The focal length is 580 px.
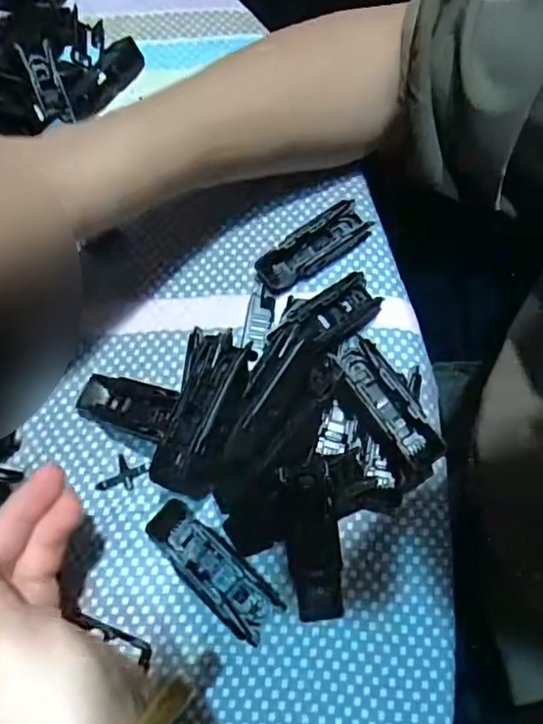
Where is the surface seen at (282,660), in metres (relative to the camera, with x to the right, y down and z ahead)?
(0.005, 0.124, 0.255)

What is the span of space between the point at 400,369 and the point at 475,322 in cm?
18.3

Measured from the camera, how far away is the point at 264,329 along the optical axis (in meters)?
0.282

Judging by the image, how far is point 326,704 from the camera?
249 mm

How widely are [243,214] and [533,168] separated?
6.14 inches

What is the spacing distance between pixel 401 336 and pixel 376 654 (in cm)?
14.4

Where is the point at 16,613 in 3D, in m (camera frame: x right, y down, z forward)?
(-0.074, 0.073, 0.183)

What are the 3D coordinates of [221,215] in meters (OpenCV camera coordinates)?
(-0.028, -0.084, 0.325)

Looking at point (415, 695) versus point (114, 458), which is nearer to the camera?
point (415, 695)

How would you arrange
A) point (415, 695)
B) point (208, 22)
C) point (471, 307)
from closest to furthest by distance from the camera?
point (415, 695) → point (208, 22) → point (471, 307)

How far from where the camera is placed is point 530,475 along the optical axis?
301 mm

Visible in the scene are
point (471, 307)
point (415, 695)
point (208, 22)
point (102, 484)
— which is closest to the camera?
point (415, 695)

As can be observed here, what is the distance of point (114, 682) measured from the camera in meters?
0.181

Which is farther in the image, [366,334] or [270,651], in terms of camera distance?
[366,334]

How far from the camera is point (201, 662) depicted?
10.16 inches

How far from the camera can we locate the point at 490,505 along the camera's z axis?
1.040 ft

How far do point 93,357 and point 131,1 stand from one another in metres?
0.264

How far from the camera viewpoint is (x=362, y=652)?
0.254 meters

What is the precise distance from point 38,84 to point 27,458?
0.710 feet

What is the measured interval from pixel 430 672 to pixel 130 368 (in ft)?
0.637

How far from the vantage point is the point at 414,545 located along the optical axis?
0.866 ft

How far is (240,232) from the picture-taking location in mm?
321

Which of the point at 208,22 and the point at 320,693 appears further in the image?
the point at 208,22
